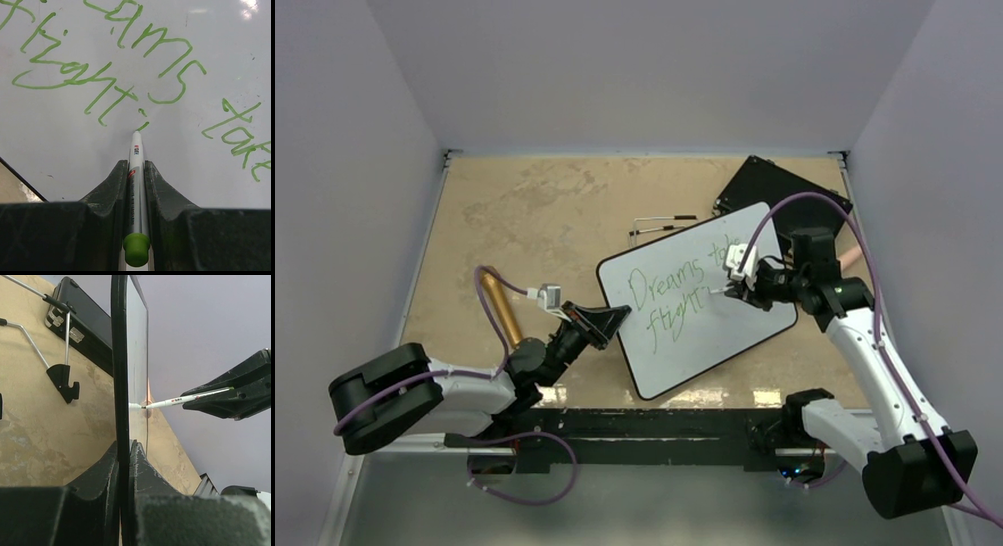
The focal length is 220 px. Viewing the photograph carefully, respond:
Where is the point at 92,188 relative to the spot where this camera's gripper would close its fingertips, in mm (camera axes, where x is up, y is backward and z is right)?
(-36, -89, -47)

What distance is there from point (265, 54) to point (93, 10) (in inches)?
5.02

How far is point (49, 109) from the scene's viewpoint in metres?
0.207

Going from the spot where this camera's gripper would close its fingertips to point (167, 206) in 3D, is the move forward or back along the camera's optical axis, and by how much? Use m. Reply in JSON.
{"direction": "back", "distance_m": 0.074}

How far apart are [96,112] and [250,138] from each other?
0.437 ft

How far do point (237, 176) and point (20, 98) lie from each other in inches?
8.36

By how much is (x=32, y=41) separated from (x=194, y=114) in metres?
0.146

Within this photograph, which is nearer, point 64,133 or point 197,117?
point 197,117

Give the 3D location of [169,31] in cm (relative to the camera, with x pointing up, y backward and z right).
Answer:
(7.5, -16.0, 2.5)

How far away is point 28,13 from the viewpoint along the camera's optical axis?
0.571 feet

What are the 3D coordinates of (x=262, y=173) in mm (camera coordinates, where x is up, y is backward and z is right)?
(-34, -193, 112)

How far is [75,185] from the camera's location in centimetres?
24.0

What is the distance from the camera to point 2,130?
22.7 cm

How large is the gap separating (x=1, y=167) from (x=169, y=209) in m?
0.280

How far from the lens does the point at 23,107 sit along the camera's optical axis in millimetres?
211

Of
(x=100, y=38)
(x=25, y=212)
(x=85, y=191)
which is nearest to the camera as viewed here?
(x=25, y=212)

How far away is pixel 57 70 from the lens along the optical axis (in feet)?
0.620

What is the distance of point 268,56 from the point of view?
0.506 ft

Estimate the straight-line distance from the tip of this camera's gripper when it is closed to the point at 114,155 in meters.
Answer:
0.069

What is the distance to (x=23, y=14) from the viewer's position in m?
0.175

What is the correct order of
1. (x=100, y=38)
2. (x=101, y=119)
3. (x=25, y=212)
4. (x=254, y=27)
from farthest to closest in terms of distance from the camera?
(x=101, y=119) → (x=100, y=38) → (x=254, y=27) → (x=25, y=212)

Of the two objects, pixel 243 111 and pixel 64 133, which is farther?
pixel 64 133

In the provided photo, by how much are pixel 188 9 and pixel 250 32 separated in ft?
0.148

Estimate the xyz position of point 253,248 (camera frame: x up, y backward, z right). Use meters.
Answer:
(-0.016, -0.030, 0.017)

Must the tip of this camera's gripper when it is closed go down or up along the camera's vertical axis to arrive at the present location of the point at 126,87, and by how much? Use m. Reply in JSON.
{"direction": "up", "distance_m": 0.060}

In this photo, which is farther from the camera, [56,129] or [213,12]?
[56,129]

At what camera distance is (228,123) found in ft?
0.590
